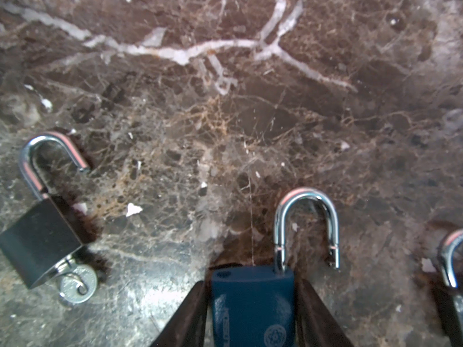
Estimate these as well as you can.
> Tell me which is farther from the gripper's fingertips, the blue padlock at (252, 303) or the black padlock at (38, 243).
the black padlock
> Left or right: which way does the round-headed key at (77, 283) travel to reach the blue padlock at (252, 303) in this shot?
right
